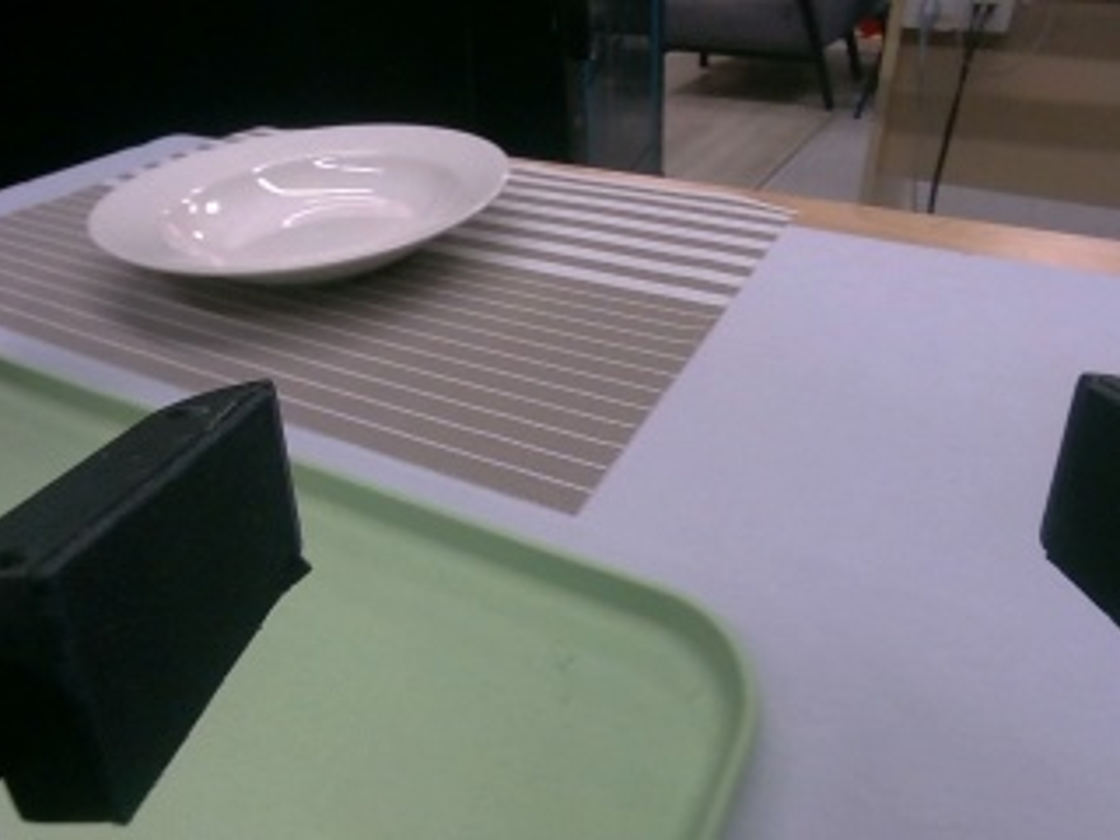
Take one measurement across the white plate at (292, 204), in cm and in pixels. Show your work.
Real size ~ 20.1 cm
Edges: (88, 224), (500, 190)
Size in the image = sqrt((500 - 88)**2 + (224 - 190)**2) = 413 px
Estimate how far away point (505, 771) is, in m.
0.176
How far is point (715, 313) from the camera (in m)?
0.354
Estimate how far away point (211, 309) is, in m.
0.369
